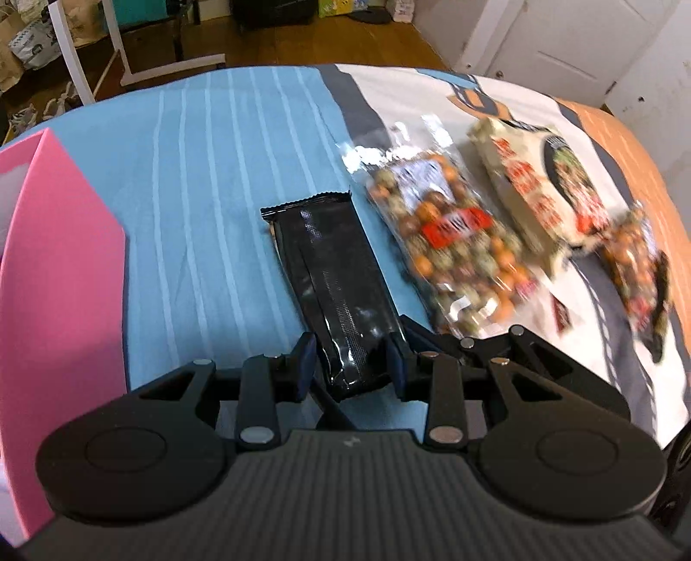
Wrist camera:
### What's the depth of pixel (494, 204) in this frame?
about 9.4 inches

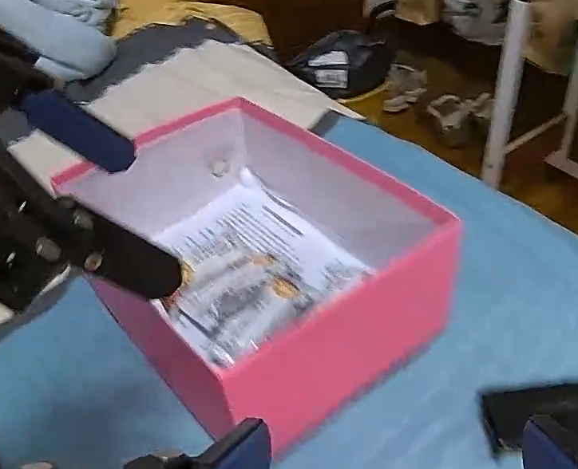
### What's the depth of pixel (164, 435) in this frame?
about 16.8 inches

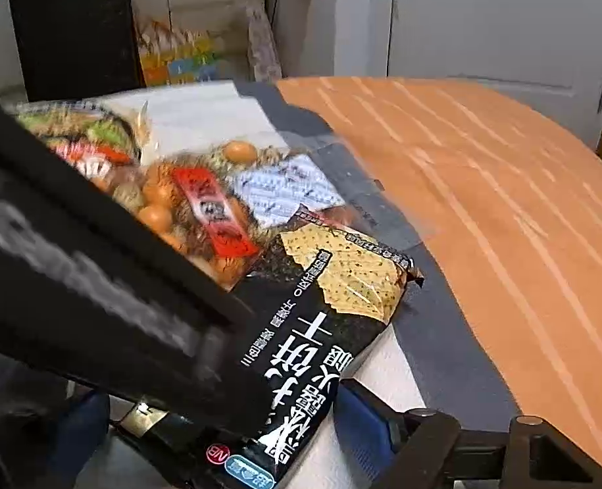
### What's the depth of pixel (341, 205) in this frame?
about 9.5 inches

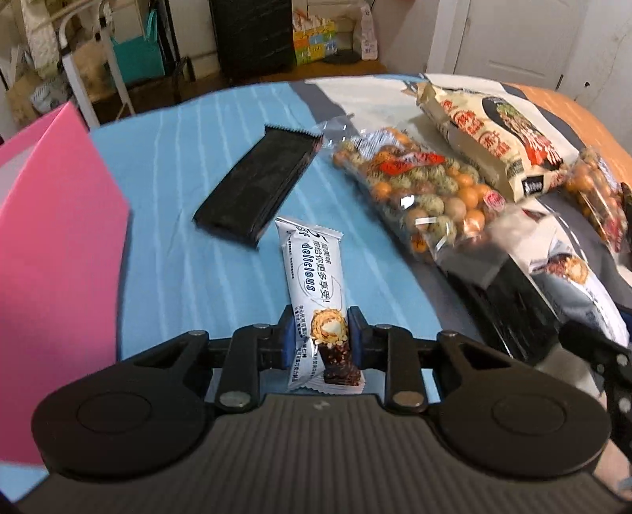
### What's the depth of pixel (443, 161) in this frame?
about 8.4 inches

